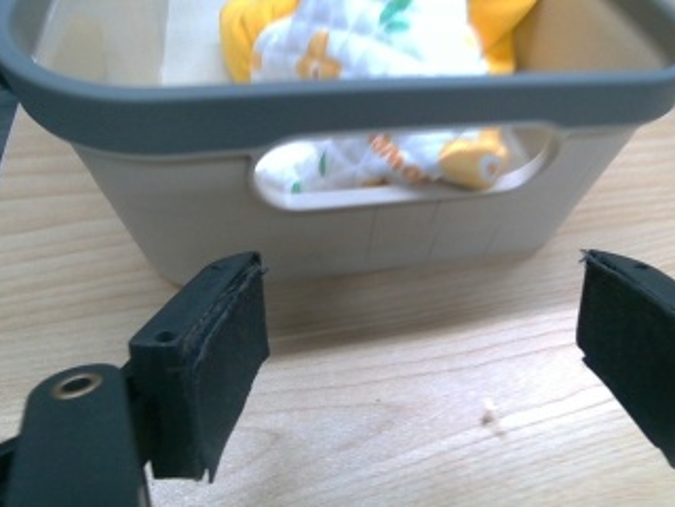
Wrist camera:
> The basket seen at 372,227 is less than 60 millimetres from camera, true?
no
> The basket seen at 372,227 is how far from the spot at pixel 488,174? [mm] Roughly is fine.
The distance is about 41 millimetres.
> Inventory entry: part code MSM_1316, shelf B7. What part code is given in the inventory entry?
MSM_1316
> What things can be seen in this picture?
A plastic basket with a quilted patterned cloth inside it, a wooden surface, and the black gripper fingers.
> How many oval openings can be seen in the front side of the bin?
There is one oval opening in the front of the bin.
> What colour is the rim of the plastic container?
The rim is dark grey.
